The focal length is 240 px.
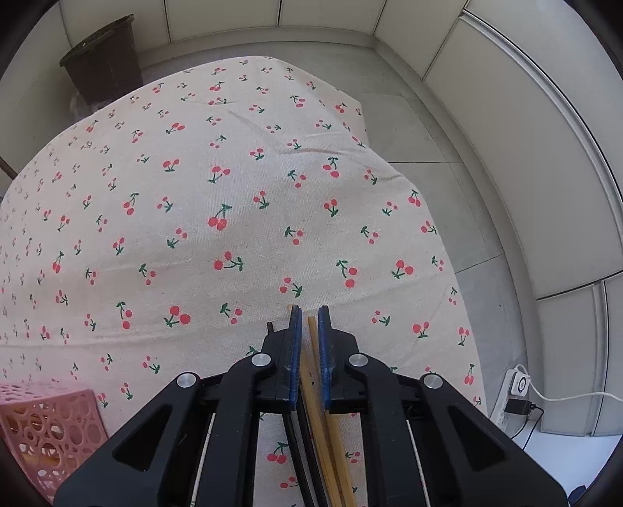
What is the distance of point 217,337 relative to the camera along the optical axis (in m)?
0.127

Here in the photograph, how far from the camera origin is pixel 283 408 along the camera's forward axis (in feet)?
0.220

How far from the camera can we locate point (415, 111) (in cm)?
63.5

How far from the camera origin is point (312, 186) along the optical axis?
160 mm

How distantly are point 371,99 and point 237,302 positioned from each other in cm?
73.0

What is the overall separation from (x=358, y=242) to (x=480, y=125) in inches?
23.85

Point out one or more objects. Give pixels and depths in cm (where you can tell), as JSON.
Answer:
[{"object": "cherry-print tablecloth", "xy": [218, 187], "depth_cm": 14.8}, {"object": "dark bin", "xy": [105, 59]}, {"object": "pink perforated basket", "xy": [47, 429]}]

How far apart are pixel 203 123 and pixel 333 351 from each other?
194 millimetres

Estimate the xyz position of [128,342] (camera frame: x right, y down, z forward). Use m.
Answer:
(-0.119, 0.057, 0.114)

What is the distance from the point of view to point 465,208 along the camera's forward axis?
1.757 feet

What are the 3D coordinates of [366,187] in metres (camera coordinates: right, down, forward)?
(0.041, -0.051, 0.174)

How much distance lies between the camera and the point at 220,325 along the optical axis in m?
0.129

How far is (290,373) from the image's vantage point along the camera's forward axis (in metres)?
0.077

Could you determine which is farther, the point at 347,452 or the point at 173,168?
the point at 173,168

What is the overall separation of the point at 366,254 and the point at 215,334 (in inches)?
4.27

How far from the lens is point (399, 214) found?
0.574 feet

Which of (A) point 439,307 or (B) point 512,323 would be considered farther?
(B) point 512,323

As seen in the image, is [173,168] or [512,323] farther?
[512,323]
